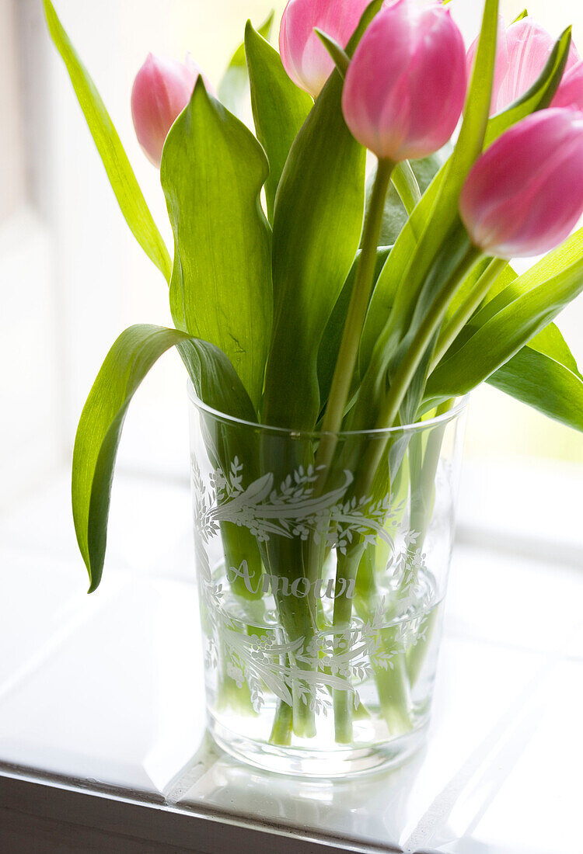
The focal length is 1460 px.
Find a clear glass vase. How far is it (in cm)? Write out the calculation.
Pixel: (320, 588)
Opposite edges: (314, 775), (337, 434)
Size in pixels = sqrt((337 - 314)^2 + (775 - 434)^2) = 342 px
Actual size: about 11.9 cm
Depth = focal length * actual size / size in pixels = 1460 * 11.9 / 342 = 50.8 cm
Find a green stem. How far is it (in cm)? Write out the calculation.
Pixel: (354, 318)
Opposite edges: (322, 485), (385, 160)
Size in pixels = sqrt((385 - 322)^2 + (485 - 160)^2) = 331 px
Actual size: about 10.2 cm
Depth = focal length * actual size / size in pixels = 1460 * 10.2 / 331 = 45.0 cm
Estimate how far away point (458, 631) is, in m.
0.659
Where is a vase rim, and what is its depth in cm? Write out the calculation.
Pixel: (341, 433)
Opposite edges: (190, 400), (452, 420)
Size in pixels = sqrt((452 - 190)^2 + (420 - 400)^2) = 263 px
Actual size: about 8.7 cm
Depth = focal length * actual size / size in pixels = 1460 * 8.7 / 263 = 48.3 cm
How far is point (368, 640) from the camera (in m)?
0.503
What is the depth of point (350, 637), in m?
0.500
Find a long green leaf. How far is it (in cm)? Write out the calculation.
Pixel: (220, 236)
Opposite edges: (199, 77), (256, 404)
Size in pixels = sqrt((256 - 199)^2 + (404 - 77)^2) = 332 px
Actual size: about 10.3 cm
Depth = focal length * actual size / size in pixels = 1460 * 10.3 / 332 = 45.3 cm
